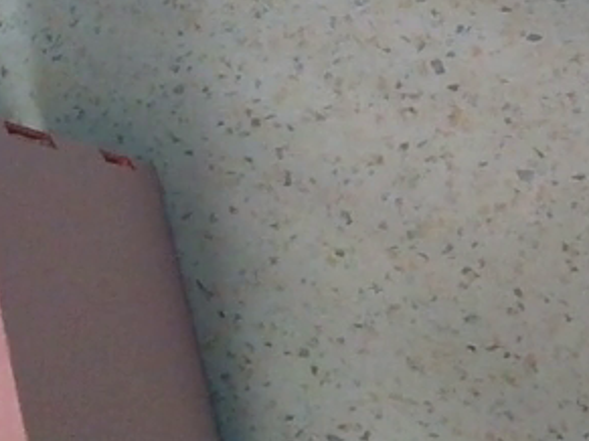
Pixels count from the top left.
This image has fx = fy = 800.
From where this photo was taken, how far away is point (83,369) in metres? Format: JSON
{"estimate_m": 0.181}
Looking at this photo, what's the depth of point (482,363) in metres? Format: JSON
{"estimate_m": 0.223}
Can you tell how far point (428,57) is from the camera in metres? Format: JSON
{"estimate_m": 0.229}
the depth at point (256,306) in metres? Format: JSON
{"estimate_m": 0.246}
